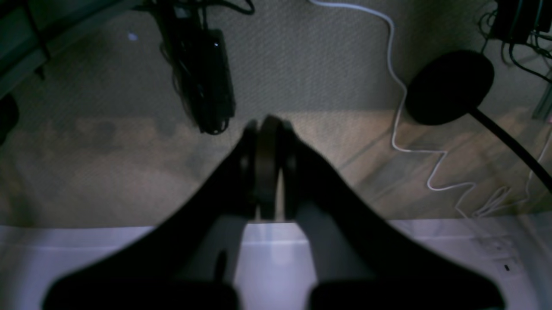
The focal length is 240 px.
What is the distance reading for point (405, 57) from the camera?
9.08 inches

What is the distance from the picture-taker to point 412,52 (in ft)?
0.75

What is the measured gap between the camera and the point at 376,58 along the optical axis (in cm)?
23.0

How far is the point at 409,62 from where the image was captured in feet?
0.77

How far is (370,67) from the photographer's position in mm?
235
